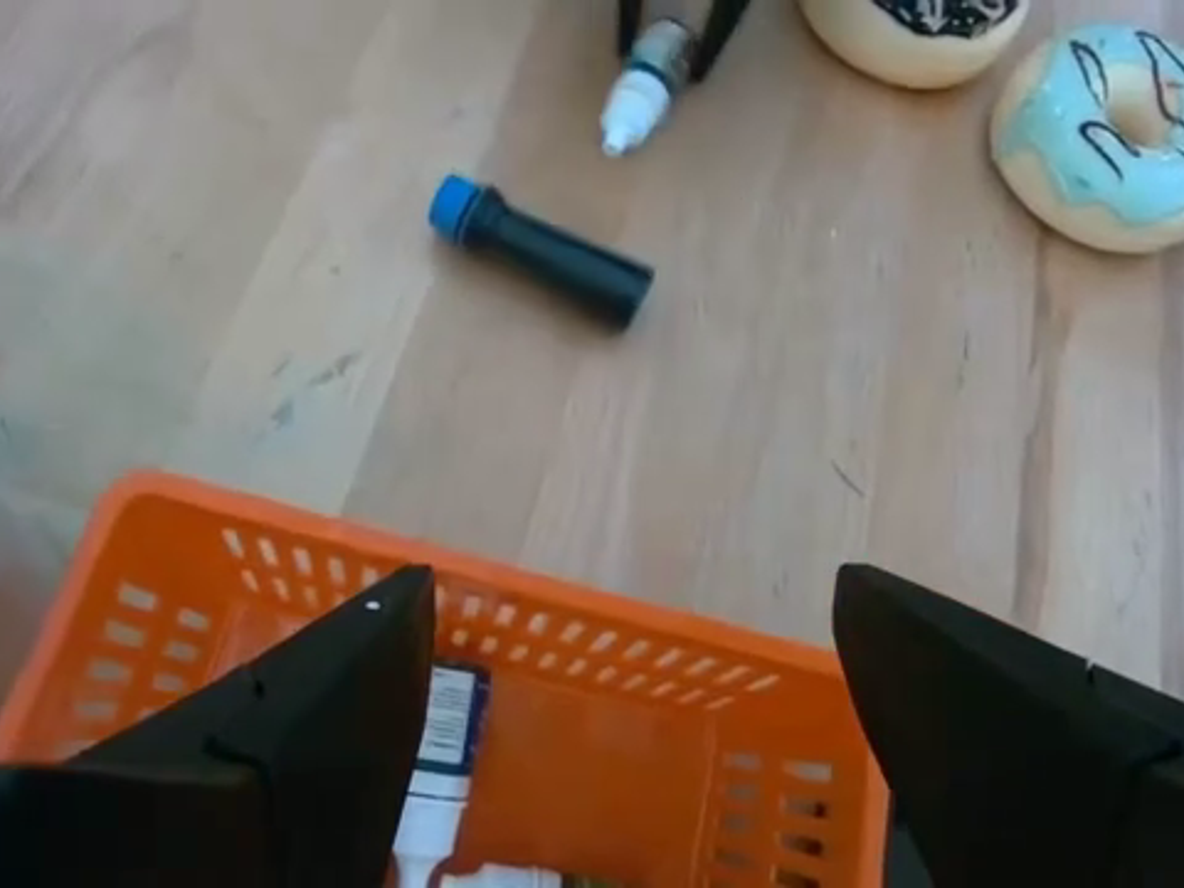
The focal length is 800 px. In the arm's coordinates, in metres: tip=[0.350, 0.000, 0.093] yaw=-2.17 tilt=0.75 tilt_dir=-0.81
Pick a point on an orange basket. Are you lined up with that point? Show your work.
Orange basket: pixel (501, 716)
Where the gripper would land if lowered vertically: (543, 660)
Offset right in the image ~ -0.005 m
Offset up in the image ~ -0.010 m
Image right, in the arm's axes = (cos(yaw), sin(yaw)) = (cos(-2.17), sin(-2.17)) = (-0.564, -0.826)
Image up, in the arm's axes = (-sin(yaw), cos(yaw)) = (0.826, -0.564)
Move = offset right * image right + offset up * image up = -0.005 * (-0.564, -0.826) + (-0.010) * (0.826, -0.564) = (-0.005, 0.010) m
Goal = tip + move = (0.350, 0.000) + (-0.005, 0.010) = (0.345, 0.010) m
Length of the move = sqrt((-0.005)**2 + 0.010**2) = 0.011 m
Lined up (within 0.02 m)? 0.011 < 0.02, so yes
